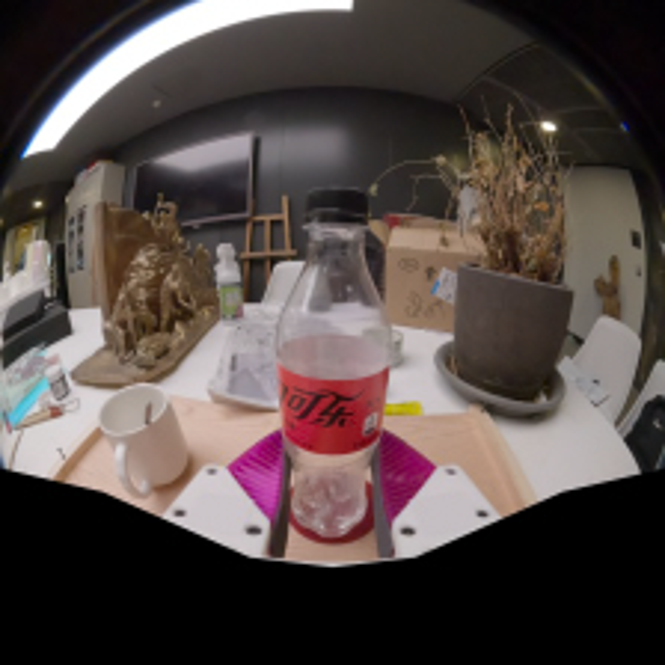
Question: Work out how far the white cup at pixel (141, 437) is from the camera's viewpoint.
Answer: About 16.0 centimetres.

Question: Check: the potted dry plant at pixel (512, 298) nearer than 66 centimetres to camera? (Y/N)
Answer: Y

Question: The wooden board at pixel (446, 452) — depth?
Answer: Roughly 26.2 centimetres from the viewpoint.

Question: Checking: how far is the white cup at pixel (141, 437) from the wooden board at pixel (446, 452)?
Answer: I'd say 32.0 centimetres.

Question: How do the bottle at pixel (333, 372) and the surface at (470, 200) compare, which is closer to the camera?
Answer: Should be the bottle at pixel (333, 372).

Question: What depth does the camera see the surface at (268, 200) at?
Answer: The camera is 208.1 centimetres from the surface at (268, 200).

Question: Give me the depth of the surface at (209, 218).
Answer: Its depth is about 203.7 centimetres.

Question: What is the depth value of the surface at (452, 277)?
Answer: Depth: 59.9 centimetres.

